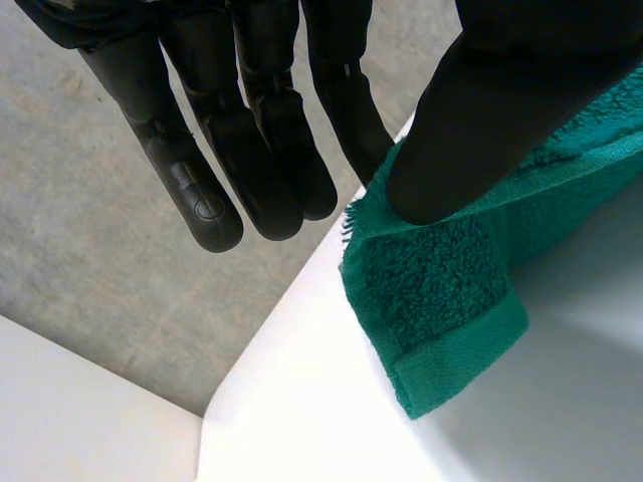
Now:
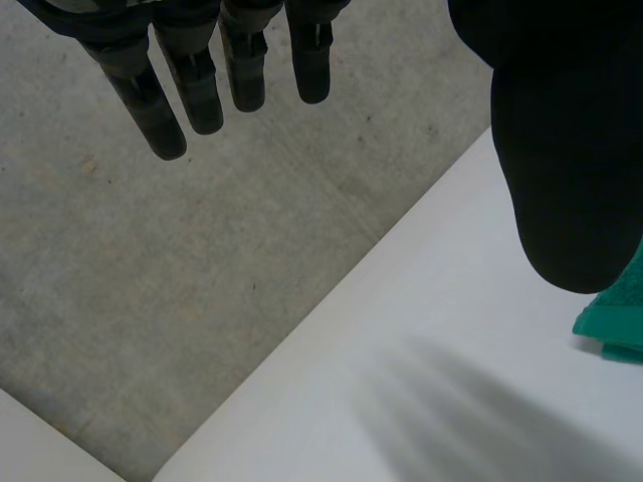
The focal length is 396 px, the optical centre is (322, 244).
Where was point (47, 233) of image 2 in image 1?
[45, 166]
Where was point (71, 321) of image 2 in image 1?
[93, 258]
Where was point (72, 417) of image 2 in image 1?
[116, 354]
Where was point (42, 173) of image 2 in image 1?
[23, 98]
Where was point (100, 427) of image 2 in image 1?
[146, 361]
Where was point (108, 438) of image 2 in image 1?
[155, 370]
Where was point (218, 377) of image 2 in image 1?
[255, 295]
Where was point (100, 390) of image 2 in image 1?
[138, 324]
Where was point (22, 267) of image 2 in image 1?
[28, 207]
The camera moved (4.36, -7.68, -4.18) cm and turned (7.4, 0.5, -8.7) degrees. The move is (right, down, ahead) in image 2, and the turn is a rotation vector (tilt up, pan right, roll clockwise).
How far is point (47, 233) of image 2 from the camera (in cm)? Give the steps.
Same point in image 1: (45, 166)
Lens distortion: small
Without the rotation = (45, 166) rotated by (-7.4, -0.5, 8.7) degrees = (57, 177)
Disparity in y = 177 - 233 = -56 px
Pixels from centre = 177 - 244 = -67 px
Depth = (focal length · move down - pixels from centre · move ahead) / disparity = (396 · (-7.68) - (-67) · (-4.18)) / (-56) = (-3041.28 - 280.06) / (-56) = -3321.34 / (-56) = 59.3 cm
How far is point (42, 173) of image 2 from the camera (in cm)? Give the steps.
Same point in image 1: (23, 98)
Lens distortion: small
Without the rotation = (23, 98) rotated by (-7.4, -0.5, 8.7) degrees = (52, 111)
Disparity in y = 111 - 173 = -62 px
Pixels from centre = 111 - 244 = -133 px
Depth = (focal length · move down - pixels from centre · move ahead) / disparity = (396 · (-7.68) - (-133) · (-4.18)) / (-62) = (-3041.28 - 555.94) / (-62) = -3597.22 / (-62) = 58.0 cm
